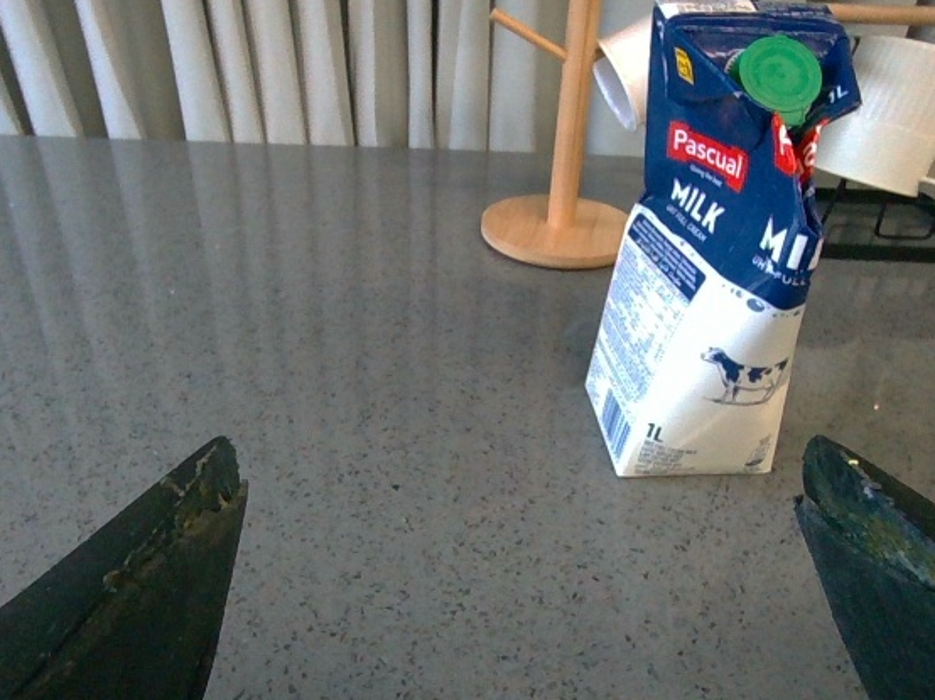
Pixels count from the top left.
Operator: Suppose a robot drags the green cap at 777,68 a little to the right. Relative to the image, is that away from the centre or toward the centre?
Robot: away from the centre
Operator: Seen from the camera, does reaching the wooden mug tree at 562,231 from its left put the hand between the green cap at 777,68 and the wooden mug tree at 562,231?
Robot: no
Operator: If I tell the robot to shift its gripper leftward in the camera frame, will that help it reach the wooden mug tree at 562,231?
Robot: no
